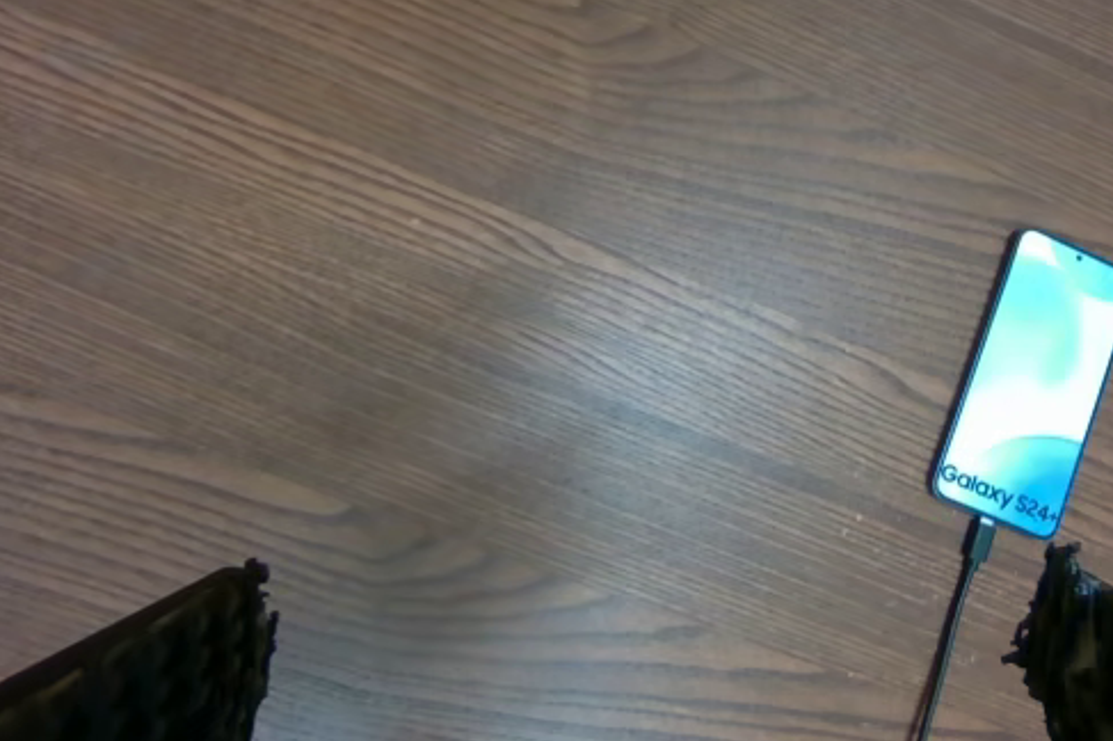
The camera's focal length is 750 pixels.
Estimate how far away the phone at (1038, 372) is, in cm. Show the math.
Physical span ≈ 15.5 cm
Opposite edges: (989, 516), (1080, 250)
Span in pixels = sqrt((1080 - 989)^2 + (516 - 250)^2) = 281 px
Distance = focal length * physical span / span in pixels = 750 * 15.5 / 281 = 41.4 cm
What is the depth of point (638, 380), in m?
0.377
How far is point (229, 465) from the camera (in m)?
0.348
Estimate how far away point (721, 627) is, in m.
0.375
